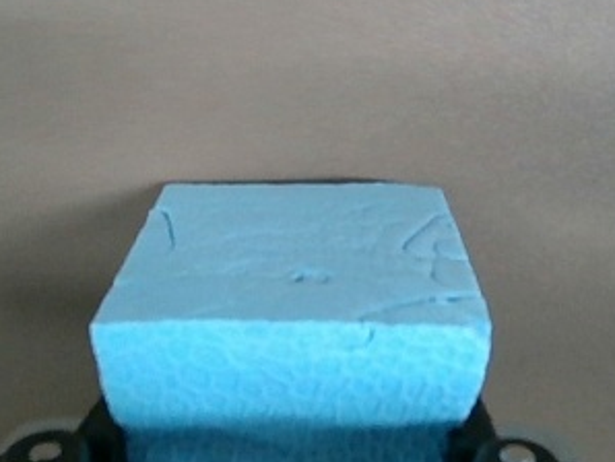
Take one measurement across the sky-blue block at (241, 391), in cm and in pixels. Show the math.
Physical size ≈ 5.8 cm
Edges: (104, 391), (479, 391)
Apparent size = 479 - 104 = 375 px
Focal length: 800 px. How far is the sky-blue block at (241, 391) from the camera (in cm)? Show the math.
Distance = focal length · physical size / apparent size = 800 · 5.8 / 375 = 12.4 cm
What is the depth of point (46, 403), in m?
0.174
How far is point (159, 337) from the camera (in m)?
0.119
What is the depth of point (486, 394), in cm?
19.4
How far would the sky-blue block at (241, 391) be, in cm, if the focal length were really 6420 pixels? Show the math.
Distance = focal length · physical size / apparent size = 6420 · 5.8 / 375 = 99.3 cm
